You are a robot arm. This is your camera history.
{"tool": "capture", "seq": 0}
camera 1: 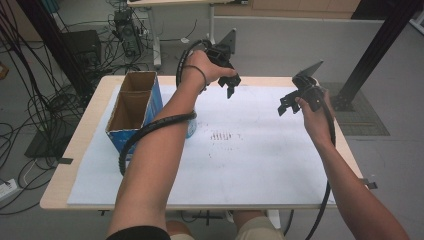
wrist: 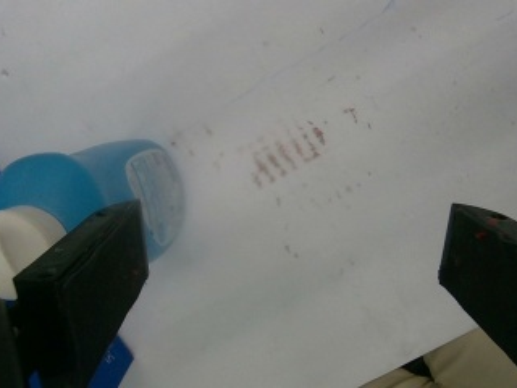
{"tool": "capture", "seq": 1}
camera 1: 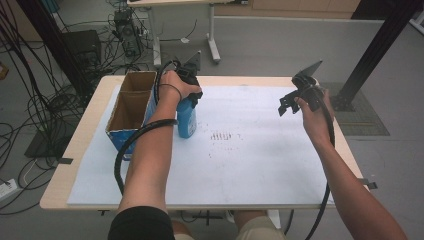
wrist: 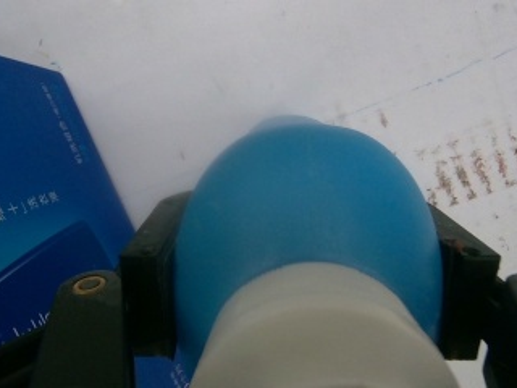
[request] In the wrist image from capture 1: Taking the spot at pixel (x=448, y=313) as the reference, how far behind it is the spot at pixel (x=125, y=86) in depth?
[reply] 13.6 cm
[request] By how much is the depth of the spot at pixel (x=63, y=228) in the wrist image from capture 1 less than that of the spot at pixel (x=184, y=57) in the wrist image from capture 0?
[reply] 12.2 cm
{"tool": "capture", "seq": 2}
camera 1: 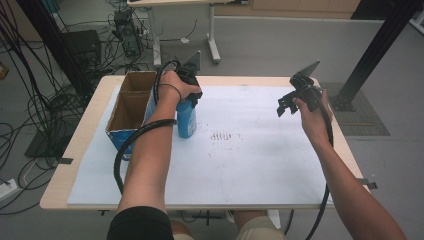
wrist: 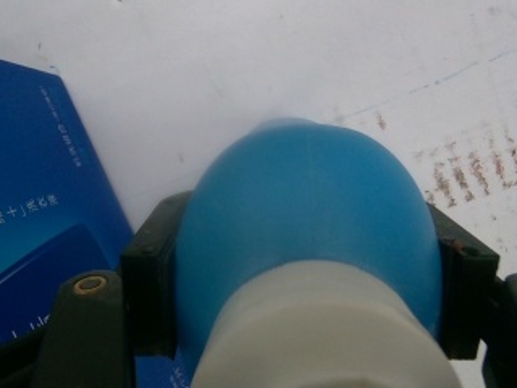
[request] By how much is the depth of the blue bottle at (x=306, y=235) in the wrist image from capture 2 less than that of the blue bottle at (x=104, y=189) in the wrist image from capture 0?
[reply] 8.7 cm
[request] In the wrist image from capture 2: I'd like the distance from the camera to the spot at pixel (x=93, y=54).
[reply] 21.1 cm
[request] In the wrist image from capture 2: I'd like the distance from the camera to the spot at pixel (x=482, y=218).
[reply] 22.3 cm
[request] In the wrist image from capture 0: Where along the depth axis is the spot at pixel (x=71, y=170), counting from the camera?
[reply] 14.6 cm
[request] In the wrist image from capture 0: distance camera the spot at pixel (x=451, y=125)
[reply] 31.2 cm
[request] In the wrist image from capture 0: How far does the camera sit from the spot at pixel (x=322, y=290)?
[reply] 32.9 cm
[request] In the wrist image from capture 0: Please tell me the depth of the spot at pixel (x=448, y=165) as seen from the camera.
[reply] 31.8 cm
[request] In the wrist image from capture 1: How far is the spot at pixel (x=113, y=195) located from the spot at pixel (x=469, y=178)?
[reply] 22.3 cm
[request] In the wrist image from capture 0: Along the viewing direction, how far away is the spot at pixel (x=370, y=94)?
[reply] 30.4 cm
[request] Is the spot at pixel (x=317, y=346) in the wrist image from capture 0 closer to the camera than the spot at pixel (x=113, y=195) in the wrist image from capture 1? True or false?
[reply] False
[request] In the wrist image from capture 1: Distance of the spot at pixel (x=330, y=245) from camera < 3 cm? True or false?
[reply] False
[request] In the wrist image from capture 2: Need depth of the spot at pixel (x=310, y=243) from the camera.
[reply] 6.7 cm
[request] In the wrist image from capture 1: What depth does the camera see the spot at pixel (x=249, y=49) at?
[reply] 20.6 cm
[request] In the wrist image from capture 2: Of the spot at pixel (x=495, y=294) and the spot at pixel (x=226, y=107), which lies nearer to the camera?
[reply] The spot at pixel (x=495, y=294)
